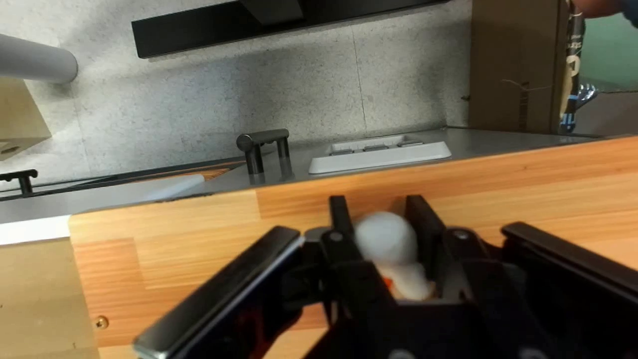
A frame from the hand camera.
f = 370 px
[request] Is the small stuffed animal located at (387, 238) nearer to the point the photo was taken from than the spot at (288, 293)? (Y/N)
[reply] N
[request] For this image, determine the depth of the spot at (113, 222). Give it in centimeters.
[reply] 19.6 centimeters
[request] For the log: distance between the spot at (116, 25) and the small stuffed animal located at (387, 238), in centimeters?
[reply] 82.3 centimeters
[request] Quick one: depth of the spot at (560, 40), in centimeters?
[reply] 33.1 centimeters
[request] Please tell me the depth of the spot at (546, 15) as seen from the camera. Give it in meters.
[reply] 0.360 meters
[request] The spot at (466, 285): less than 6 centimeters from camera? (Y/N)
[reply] N
